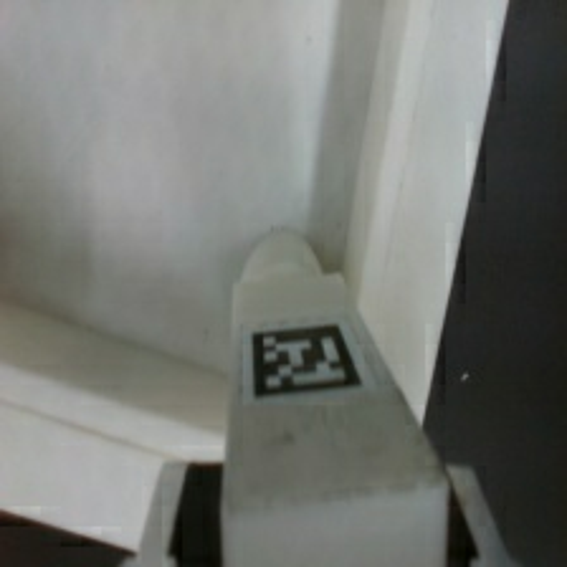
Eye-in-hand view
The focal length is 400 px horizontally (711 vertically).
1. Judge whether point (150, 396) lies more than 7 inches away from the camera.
No.
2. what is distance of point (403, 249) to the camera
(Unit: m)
Roughly 0.119 metres.
